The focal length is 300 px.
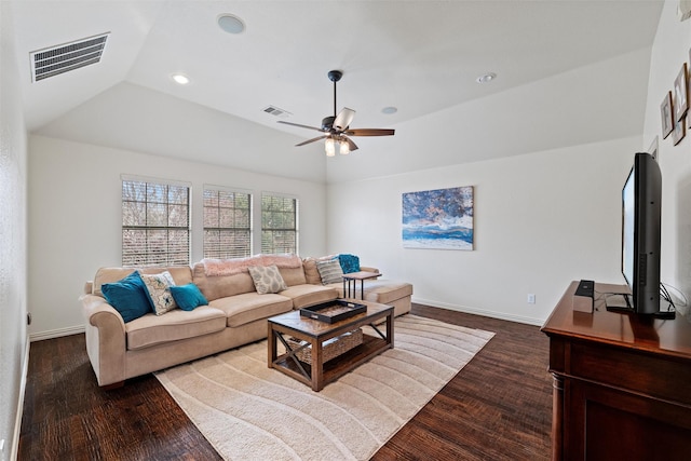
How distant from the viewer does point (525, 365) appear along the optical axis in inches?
114

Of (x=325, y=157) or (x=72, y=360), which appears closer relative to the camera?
(x=72, y=360)

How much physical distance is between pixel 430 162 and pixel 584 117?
208cm

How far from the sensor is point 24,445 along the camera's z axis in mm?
1803

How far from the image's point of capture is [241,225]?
17.7 ft

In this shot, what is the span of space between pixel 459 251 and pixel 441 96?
243 cm

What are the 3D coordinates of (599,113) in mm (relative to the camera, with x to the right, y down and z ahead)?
(2858, -1311, 3359)

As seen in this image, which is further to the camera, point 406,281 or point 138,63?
point 406,281

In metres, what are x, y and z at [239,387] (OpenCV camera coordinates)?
(-0.87, 1.28, 2.45)

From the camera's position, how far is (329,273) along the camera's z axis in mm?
4836

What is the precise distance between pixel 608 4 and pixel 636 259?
207 centimetres

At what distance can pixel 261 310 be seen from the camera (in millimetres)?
3379

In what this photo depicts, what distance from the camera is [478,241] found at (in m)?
4.68

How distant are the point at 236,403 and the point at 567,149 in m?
4.70

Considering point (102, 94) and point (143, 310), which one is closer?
point (143, 310)

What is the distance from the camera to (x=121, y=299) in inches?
105

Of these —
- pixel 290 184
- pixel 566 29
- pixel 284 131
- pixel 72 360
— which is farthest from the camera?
pixel 290 184

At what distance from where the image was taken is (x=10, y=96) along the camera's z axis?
171 cm

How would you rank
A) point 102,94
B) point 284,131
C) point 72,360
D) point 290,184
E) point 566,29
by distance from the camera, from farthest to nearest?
point 290,184 → point 284,131 → point 102,94 → point 72,360 → point 566,29

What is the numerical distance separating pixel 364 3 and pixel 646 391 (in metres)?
2.59

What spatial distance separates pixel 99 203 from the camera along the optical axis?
3.92m

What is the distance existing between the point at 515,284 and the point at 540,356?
145 cm

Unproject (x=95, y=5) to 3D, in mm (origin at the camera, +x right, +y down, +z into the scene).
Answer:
(-1555, -1397, 1859)
